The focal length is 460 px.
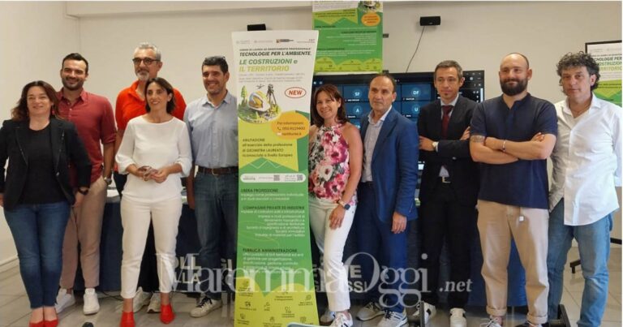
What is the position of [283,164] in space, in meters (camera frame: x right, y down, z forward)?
(-0.17, 0.00, 2.81)

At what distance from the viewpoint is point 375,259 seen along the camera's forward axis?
121 inches

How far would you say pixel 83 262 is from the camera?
3.23 m

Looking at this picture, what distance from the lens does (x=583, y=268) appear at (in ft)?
8.59

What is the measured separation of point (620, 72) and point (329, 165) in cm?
299

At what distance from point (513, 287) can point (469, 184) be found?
2.69ft

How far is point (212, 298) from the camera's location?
3.31m

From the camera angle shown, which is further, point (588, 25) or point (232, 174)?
point (588, 25)

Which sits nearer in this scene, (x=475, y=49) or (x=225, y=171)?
(x=225, y=171)

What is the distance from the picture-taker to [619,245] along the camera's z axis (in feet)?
15.9

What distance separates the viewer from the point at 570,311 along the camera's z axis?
10.6 ft

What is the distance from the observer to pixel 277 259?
287 centimetres

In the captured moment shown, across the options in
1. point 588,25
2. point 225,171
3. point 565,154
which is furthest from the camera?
point 588,25

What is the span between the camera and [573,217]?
2.54m

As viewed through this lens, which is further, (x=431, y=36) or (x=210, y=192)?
(x=431, y=36)

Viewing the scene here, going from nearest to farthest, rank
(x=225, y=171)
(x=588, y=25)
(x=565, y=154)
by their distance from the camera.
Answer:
(x=565, y=154), (x=225, y=171), (x=588, y=25)

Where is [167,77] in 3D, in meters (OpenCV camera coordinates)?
(-1.69, -1.01, 5.38)

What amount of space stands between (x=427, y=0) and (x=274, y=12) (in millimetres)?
1675

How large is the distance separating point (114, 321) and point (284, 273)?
1.27 meters

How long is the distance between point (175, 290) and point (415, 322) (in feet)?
5.85

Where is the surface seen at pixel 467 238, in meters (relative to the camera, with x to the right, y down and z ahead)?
(0.98, 0.47, 2.88)

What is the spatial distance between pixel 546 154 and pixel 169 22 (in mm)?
4354

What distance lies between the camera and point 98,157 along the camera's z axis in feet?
10.7
